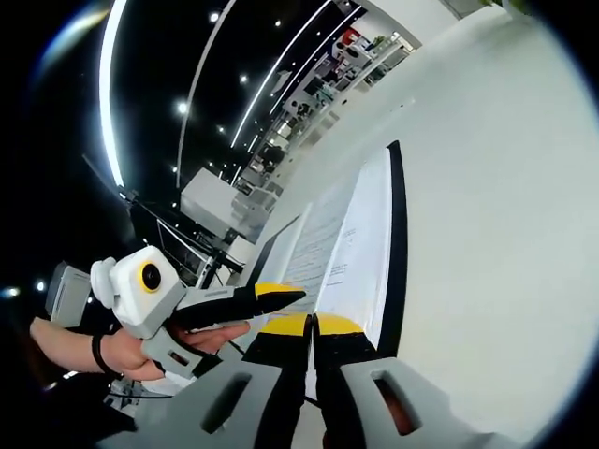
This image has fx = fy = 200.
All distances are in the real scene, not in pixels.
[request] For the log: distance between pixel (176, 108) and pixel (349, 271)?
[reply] 3.652 m
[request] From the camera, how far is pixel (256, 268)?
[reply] 0.533 m
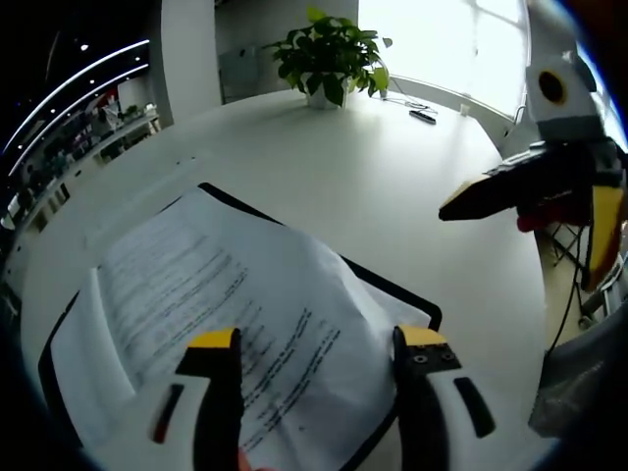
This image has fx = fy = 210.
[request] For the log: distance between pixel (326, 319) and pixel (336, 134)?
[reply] 0.364 m
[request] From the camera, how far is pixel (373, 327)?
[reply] 0.118 m
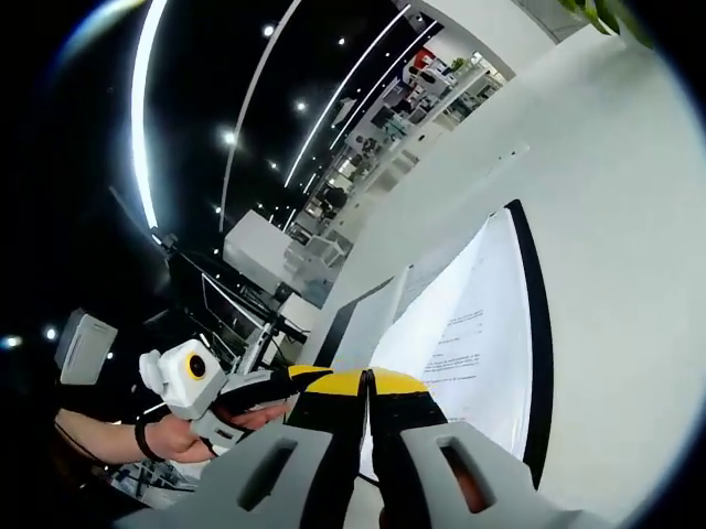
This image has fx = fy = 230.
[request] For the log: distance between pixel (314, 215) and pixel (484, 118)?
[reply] 4.715 m
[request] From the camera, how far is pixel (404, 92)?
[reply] 3.766 m
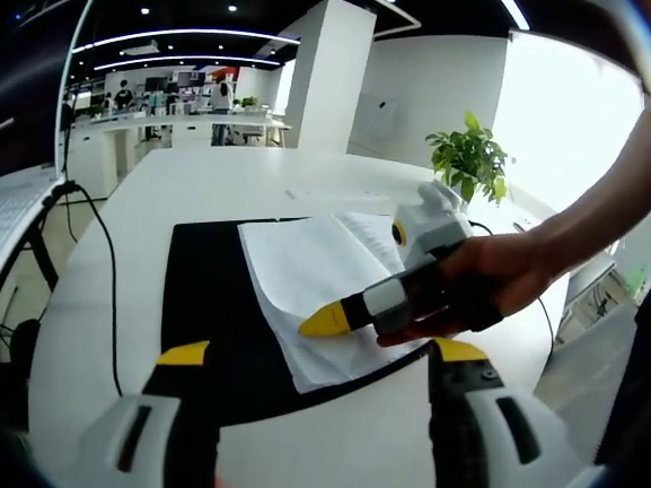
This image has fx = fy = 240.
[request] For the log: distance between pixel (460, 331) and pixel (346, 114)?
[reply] 3.159 m
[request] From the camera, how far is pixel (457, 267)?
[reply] 0.181 m
